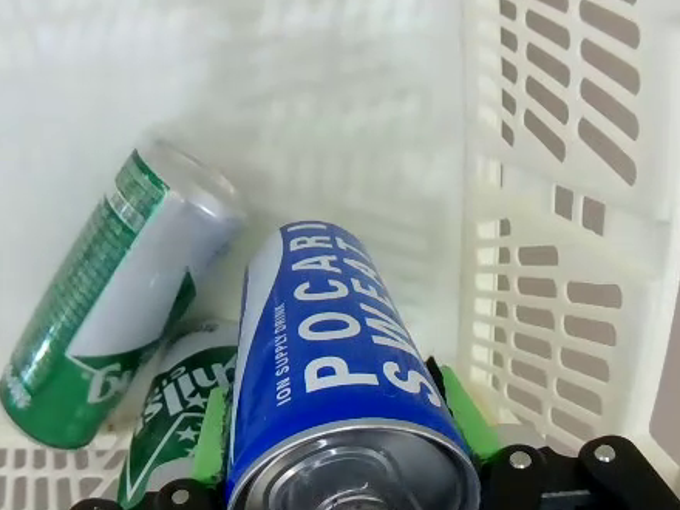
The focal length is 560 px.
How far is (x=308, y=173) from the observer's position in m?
0.24

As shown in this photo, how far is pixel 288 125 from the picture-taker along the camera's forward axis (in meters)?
0.23

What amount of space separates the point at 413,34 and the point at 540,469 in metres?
0.19

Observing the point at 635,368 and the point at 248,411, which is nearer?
the point at 248,411

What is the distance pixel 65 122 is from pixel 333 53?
0.12 meters

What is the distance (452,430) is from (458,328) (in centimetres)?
16.8

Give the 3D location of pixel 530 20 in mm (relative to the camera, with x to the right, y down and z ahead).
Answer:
(67, -81, 177)

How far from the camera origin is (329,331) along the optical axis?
12.9 cm

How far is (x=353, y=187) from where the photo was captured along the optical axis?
0.24 meters

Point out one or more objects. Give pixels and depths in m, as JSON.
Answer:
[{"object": "Shopping basket", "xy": [591, 107], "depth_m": 0.148}, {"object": "green can", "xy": [105, 302], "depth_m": 0.194}, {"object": "blue Pocari Sweat can", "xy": [334, 357], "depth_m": 0.119}]

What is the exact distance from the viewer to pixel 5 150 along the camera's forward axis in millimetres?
218

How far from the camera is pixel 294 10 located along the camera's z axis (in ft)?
0.71

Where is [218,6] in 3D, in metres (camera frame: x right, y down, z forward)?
(-0.049, -0.103, 0.213)

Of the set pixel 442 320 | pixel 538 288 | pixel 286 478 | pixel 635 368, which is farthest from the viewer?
pixel 442 320

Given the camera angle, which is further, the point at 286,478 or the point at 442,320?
the point at 442,320

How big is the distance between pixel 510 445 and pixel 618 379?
0.06m

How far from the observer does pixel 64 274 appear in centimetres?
20.3

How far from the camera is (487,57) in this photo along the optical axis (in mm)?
218
